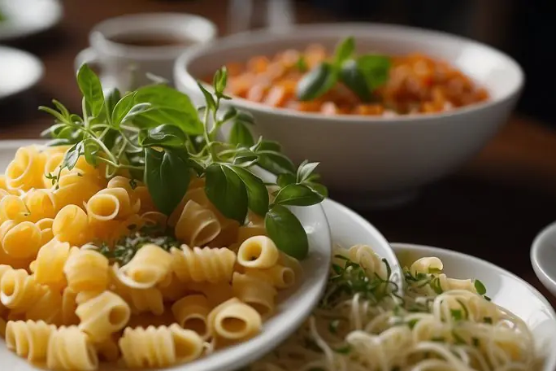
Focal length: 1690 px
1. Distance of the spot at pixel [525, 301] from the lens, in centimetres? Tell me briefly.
99.0 centimeters.
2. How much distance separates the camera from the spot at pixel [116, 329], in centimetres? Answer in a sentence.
The camera is 91.6 centimeters from the spot at pixel [116, 329].
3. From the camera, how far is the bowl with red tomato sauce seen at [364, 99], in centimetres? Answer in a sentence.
That's 125.4 centimeters.
